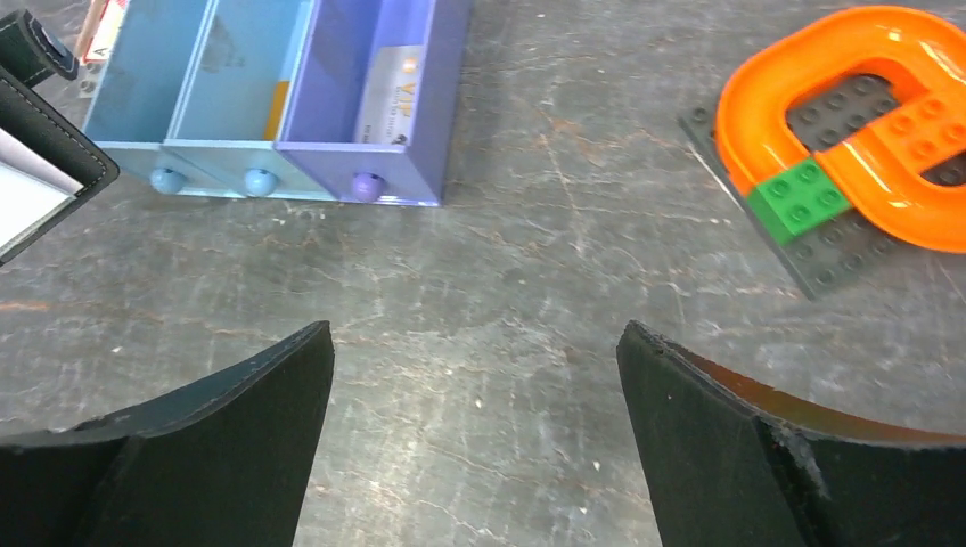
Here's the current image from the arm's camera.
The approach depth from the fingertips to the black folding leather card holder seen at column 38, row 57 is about 10.0 centimeters.
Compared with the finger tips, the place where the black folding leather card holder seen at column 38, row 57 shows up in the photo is higher.
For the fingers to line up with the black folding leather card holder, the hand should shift 16.7 centimeters to the left.
